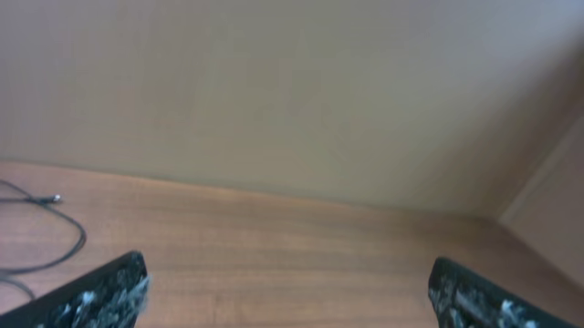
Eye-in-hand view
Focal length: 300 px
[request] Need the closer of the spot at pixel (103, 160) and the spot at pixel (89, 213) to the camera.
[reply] The spot at pixel (89, 213)
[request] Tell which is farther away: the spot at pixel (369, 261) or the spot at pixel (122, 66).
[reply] The spot at pixel (369, 261)
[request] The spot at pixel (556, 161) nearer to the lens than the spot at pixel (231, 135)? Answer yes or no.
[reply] No
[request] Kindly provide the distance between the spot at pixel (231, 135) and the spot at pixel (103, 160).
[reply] 25.7 centimetres
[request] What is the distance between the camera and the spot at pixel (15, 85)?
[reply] 48.8 centimetres
